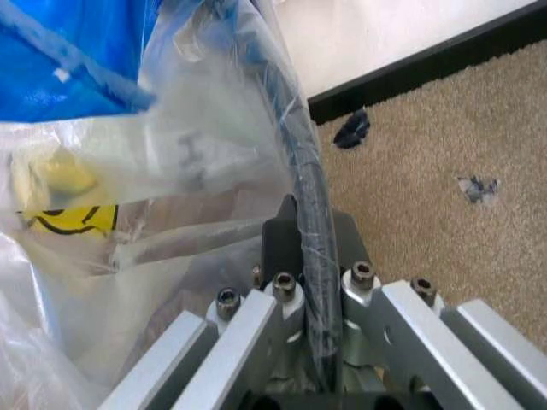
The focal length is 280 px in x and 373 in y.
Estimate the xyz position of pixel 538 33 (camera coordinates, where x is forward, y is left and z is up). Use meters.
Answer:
(0.374, -0.365, 0.177)

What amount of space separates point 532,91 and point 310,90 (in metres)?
0.301

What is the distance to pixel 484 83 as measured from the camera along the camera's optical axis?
39.8cm

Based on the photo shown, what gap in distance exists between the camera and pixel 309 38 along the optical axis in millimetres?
403

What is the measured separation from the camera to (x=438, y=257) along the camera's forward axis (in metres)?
0.350

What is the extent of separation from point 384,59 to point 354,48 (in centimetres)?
5.0

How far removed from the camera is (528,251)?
310 mm

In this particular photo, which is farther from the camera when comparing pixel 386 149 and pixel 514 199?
pixel 386 149

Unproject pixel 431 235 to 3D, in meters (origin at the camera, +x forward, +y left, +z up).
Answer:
(0.364, -0.213, -0.028)

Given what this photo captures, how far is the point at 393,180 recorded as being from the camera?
0.414 metres

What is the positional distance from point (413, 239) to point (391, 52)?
8.26 inches

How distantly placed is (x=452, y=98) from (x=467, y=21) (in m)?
0.078

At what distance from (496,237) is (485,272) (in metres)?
0.037

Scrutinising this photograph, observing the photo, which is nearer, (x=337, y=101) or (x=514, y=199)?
(x=514, y=199)

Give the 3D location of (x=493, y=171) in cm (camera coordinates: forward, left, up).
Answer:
(35.5, -29.0, 3.5)

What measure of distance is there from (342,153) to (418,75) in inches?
5.68

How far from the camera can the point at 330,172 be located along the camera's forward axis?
1.539ft

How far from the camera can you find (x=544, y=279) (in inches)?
11.61

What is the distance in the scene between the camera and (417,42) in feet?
1.304

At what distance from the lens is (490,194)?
1.141ft
